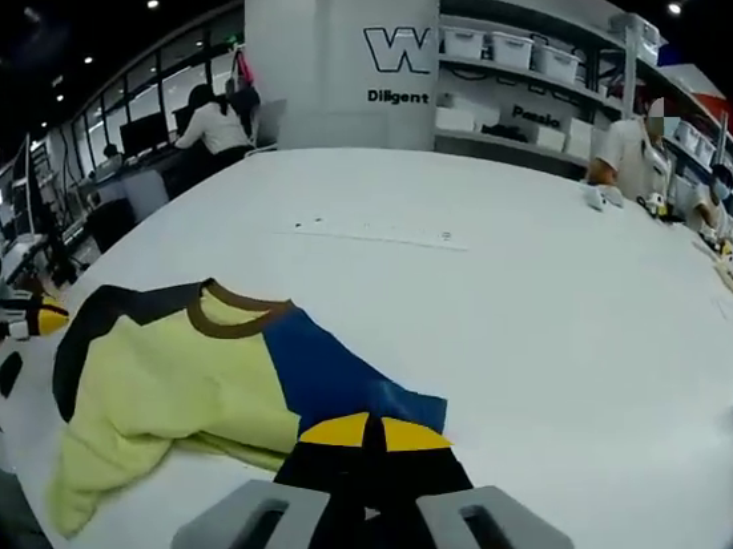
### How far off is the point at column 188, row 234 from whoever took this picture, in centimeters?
44.2 centimeters

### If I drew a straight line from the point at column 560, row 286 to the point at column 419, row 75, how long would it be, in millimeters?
2405 millimeters

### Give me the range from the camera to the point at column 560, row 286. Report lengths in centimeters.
30.3 centimeters

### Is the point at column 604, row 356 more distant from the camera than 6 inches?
yes

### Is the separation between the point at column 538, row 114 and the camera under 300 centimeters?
yes

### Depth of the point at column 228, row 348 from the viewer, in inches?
9.4 inches

